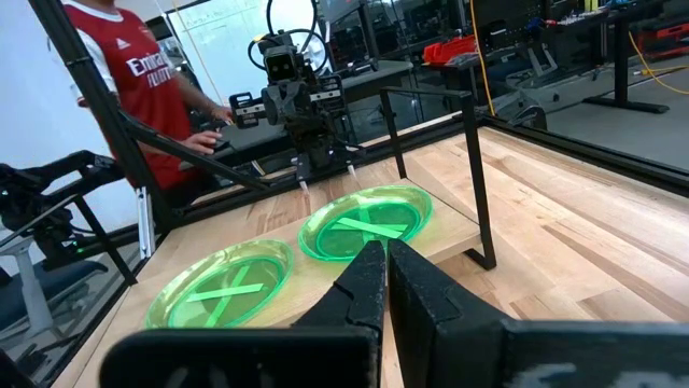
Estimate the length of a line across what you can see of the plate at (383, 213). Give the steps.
Actual size ~ 15.8 cm
Edge pixels: (299, 244), (430, 199)
Apparent size = sqrt((430 - 299)**2 + (244 - 199)**2) = 139 px
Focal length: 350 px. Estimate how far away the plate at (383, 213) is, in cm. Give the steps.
Distance from the camera = focal length * actual size / apparent size = 350 * 15.8 / 139 = 39.8 cm
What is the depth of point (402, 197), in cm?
43.8
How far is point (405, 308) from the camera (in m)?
0.079
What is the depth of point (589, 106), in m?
2.973
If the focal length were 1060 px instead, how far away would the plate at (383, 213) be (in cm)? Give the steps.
Distance from the camera = focal length * actual size / apparent size = 1060 * 15.8 / 139 = 120.5 cm
